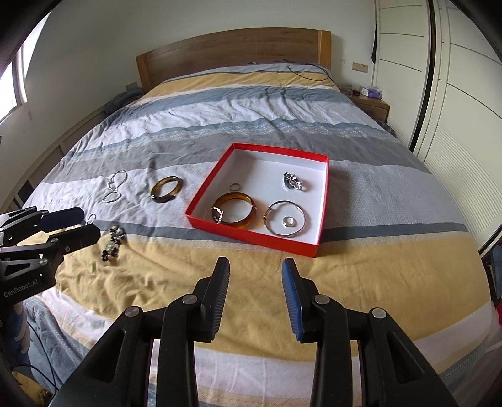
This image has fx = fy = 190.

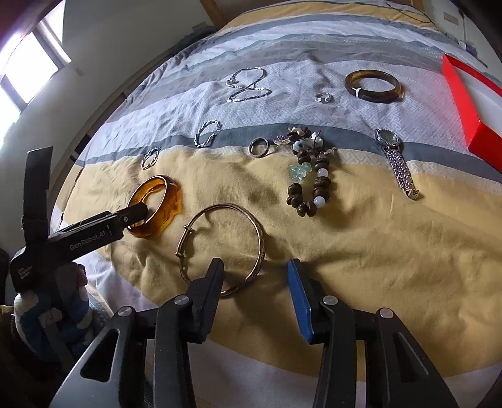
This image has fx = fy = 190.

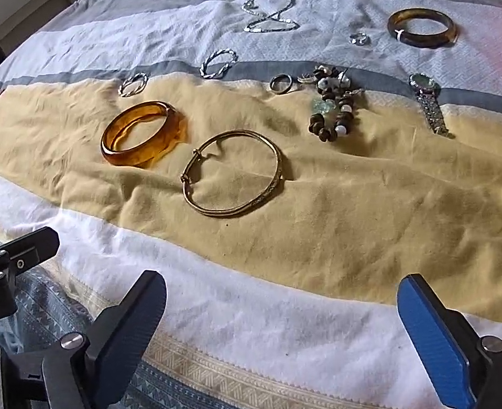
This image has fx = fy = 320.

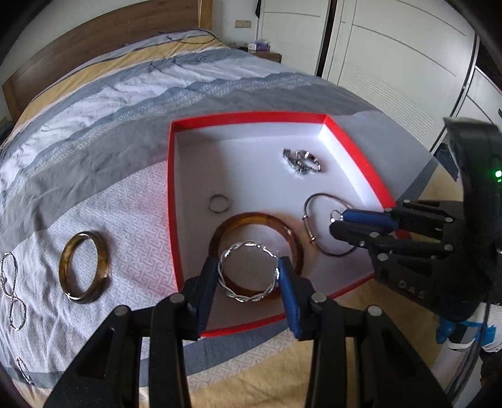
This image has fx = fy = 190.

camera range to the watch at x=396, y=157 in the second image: 0.12 m
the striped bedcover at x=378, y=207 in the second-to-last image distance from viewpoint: 0.17 m
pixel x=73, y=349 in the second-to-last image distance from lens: 0.07 m
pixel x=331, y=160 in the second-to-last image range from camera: 0.20 m
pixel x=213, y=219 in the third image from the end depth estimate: 0.14 m
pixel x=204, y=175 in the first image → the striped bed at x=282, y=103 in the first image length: 0.55 m
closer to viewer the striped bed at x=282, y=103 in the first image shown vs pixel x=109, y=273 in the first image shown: Pixel x=109, y=273 in the first image shown
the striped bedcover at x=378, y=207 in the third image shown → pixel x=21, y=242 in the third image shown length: 0.20 m
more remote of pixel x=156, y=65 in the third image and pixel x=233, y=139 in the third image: Pixel x=156, y=65 in the third image
